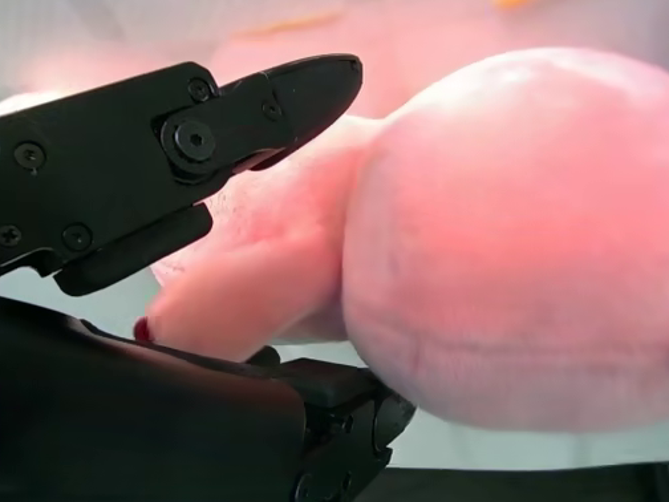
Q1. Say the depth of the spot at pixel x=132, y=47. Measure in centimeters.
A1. 18.0

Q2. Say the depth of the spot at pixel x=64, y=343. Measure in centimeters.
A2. 5.9

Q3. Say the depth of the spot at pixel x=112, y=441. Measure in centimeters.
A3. 6.0

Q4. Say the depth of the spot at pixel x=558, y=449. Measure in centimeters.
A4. 40.3

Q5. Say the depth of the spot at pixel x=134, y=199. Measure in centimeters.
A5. 7.6

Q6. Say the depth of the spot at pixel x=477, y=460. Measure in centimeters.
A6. 43.0

